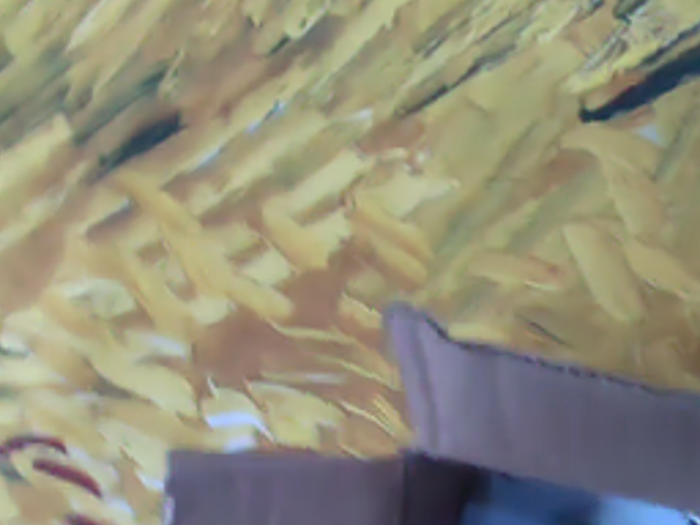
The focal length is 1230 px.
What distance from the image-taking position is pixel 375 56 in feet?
1.45

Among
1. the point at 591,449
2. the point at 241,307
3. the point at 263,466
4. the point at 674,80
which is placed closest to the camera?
the point at 591,449

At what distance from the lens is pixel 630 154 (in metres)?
0.41

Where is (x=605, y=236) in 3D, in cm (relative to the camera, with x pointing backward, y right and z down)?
(-41.2, 8.4, -0.8)

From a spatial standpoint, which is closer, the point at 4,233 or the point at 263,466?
the point at 263,466

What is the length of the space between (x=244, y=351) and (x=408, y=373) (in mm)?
203

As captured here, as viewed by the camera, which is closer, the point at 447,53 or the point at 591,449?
the point at 591,449

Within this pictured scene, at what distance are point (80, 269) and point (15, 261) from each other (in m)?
0.03

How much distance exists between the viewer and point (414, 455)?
298 millimetres

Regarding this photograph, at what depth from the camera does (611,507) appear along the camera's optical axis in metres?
0.33

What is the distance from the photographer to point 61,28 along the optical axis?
19.26 inches

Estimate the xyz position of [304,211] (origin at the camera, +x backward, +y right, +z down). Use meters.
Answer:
(-0.452, -0.017, -0.018)

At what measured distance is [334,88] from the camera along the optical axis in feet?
1.47

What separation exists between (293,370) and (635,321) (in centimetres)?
12.4

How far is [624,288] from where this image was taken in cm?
41.1

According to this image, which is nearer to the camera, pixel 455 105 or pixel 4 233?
pixel 455 105

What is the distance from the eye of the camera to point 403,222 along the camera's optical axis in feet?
1.44

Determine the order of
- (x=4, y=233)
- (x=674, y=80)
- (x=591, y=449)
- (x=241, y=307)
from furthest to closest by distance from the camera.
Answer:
(x=4, y=233) > (x=241, y=307) > (x=674, y=80) > (x=591, y=449)

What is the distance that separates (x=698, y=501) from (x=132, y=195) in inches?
11.04

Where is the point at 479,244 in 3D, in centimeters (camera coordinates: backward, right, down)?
(-42.8, 4.4, -0.6)

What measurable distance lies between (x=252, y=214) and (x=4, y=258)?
11.6cm

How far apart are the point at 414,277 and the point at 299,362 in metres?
0.06

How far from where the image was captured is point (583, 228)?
0.41 metres
